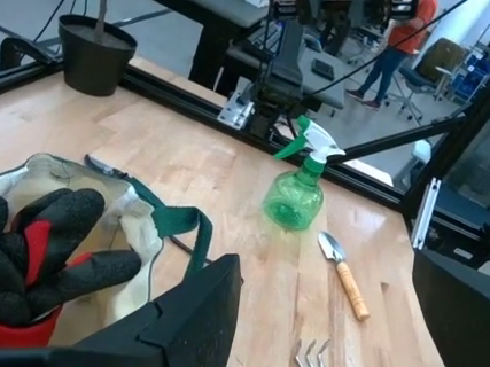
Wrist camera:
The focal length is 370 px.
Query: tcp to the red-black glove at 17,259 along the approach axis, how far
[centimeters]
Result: Something like 10.0 cm.
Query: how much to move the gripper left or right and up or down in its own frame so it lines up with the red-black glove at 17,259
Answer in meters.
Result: Move 0.176 m to the left and 0.055 m down.
